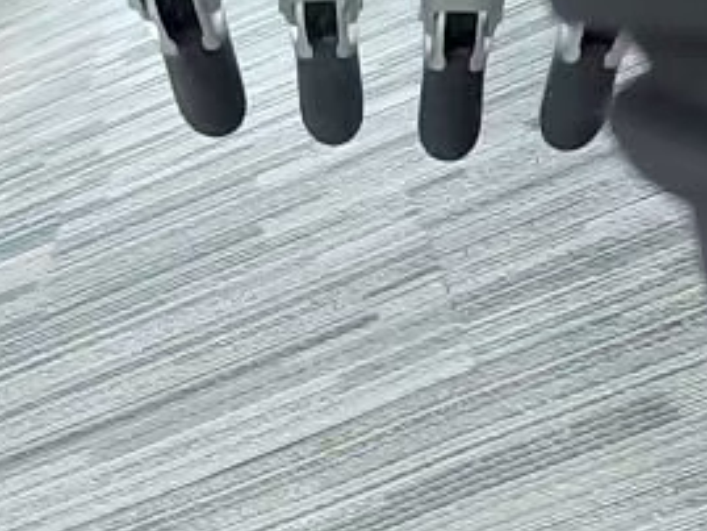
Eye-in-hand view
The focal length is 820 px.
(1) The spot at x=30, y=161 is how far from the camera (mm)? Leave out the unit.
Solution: 1171
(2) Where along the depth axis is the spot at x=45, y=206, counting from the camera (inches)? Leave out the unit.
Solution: 41.3
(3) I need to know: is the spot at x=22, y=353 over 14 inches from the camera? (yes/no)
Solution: Yes
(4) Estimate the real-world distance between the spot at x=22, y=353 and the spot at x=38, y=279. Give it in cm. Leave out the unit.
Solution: 11.5
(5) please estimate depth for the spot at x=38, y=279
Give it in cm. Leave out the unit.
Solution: 92.8
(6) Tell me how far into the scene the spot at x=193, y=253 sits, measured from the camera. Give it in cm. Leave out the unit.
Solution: 86.6
